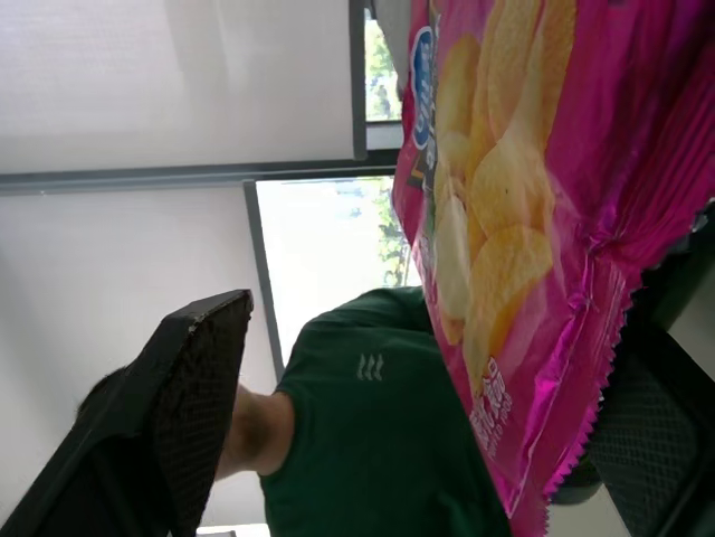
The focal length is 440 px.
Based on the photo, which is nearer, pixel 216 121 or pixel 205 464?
pixel 205 464

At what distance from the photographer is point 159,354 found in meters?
0.070

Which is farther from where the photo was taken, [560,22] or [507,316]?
[507,316]

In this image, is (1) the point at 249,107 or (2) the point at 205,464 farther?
(1) the point at 249,107

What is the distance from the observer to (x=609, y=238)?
6.3 centimetres

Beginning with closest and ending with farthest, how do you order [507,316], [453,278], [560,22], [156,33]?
[560,22]
[507,316]
[453,278]
[156,33]

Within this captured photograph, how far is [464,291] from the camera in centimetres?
12.0

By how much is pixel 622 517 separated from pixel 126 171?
0.958 meters

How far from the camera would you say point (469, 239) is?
0.368 ft

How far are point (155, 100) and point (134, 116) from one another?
0.053 metres

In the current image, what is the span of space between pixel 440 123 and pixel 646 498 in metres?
0.104

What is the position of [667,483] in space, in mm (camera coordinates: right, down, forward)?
(46, 32, 65)

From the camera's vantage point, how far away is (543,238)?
7.4cm

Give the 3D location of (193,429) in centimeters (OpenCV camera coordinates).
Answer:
(-2.7, 2.6, 7.2)

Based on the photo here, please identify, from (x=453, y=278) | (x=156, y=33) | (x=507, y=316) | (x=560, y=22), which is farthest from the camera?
(x=156, y=33)

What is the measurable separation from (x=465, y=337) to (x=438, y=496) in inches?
23.45

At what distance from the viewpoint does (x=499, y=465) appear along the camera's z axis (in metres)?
0.104

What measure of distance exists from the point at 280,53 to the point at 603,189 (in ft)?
2.744

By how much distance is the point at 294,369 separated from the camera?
81.9cm

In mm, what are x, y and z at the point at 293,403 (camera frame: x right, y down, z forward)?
(-107, 226, 746)

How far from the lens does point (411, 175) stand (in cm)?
20.4

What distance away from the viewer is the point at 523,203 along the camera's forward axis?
3.20 inches
